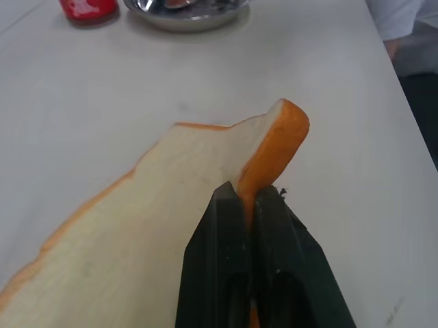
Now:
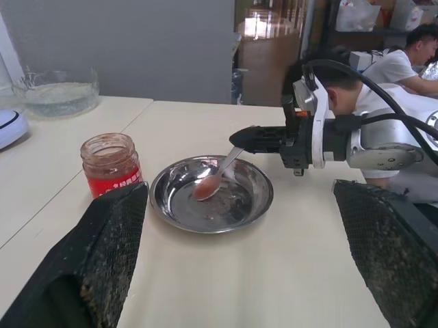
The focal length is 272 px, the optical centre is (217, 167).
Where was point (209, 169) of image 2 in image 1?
out of view
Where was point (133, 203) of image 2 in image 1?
on the gripper
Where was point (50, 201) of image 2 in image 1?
[19, 21]
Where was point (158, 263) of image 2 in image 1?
[133, 57]
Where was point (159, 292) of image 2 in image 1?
[135, 75]
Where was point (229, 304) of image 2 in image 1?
[203, 81]
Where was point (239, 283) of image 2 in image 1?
[214, 68]
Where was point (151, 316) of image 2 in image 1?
[126, 90]
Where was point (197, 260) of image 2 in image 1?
[173, 54]
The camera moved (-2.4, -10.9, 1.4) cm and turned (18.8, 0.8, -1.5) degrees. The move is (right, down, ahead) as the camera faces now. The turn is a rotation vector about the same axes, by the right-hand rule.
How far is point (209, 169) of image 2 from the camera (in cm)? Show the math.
In image 1: out of view, so can't triangulate
Estimated depth ~ 35.5 cm
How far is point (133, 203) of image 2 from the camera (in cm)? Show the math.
In image 1: it moves with the camera, so can't triangulate
Estimated depth ~ 8.4 cm
